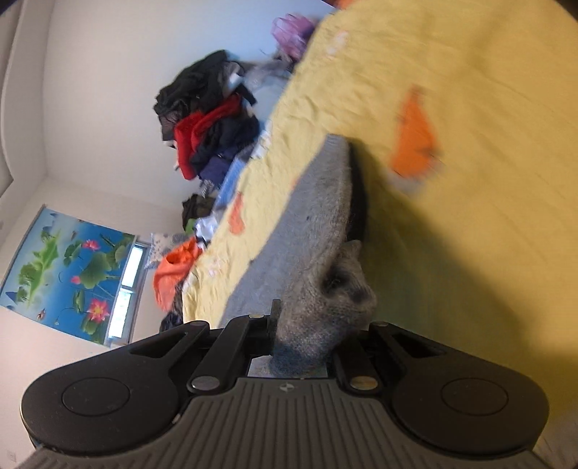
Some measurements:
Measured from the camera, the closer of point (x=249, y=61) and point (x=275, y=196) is point (x=275, y=196).
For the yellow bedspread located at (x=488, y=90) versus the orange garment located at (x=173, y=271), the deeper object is the orange garment.
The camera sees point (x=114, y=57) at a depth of 1.6 m.
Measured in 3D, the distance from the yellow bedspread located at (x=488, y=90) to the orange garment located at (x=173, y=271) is 1.2 m.
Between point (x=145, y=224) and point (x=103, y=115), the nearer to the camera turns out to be point (x=103, y=115).
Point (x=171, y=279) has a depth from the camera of 1.1 m.
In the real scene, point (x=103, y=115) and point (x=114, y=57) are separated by 0.6 m, point to point.
